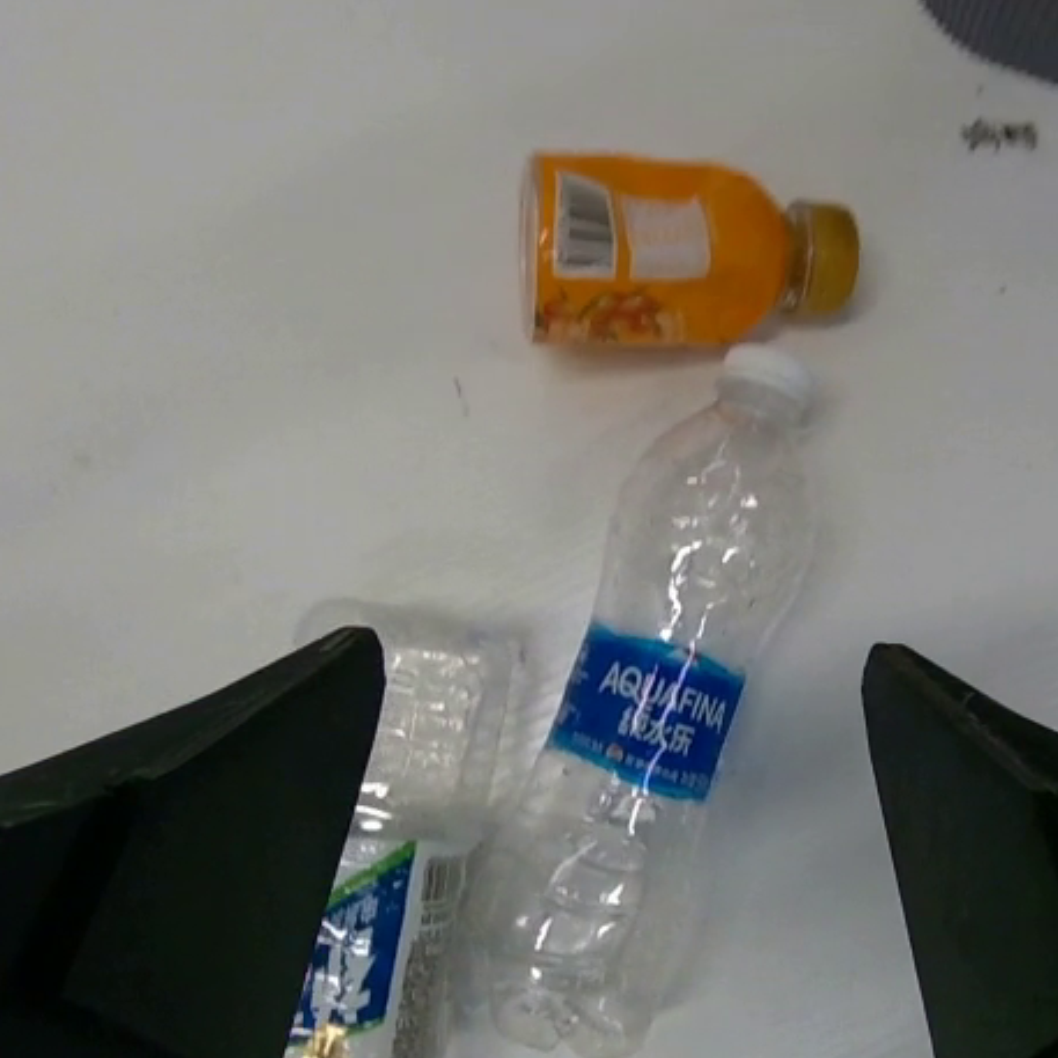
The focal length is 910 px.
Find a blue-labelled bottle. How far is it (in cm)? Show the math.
Position in the image: (586, 871)
Edges: (537, 1047), (763, 347)
Apparent span = √((763 - 537)² + (1047 - 347)²) = 736 px
Real span ≈ 24.7 cm
Distance = focal length × real span / apparent span = 910 × 24.7 / 736 = 30.5 cm
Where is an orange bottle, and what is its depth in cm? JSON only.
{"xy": [642, 251], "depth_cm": 28.7}
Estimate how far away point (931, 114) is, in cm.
36.2
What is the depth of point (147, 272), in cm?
36.7
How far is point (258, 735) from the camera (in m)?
0.11
